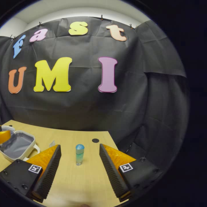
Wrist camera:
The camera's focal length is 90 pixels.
Report the depth value at the slim bottle at (79, 154). Answer in m. A rough figure will do. Answer in a sentence. From the lens, the slim bottle at (79, 154) is about 0.33m away.
Determine the distance from the surface at (83, 64) to the surface at (27, 57). Answer in m. A rough figure will do. Answer in a sentence. The distance separating the surface at (83, 64) and the surface at (27, 57) is roughly 0.63m.
Determine whether the surface at (50, 141) is positioned at a distance of less than 0.22m from the camera. Return a boolean. false
Compute the depth of the surface at (83, 64) in camera coordinates. Answer in m. A rough figure will do. Tell me briefly. The surface at (83, 64) lies at roughly 0.67m from the camera.
Which object lies further away from the lens, the surface at (98, 154) or the surface at (35, 75)? Answer in a sentence. Seen from the camera, of the surface at (98, 154) and the surface at (35, 75) the further one is the surface at (35, 75).
What's the distance from my viewpoint to the surface at (66, 102) in m? A rough figure will do. Answer in a sentence. In this image, the depth of the surface at (66, 102) is roughly 0.69m.
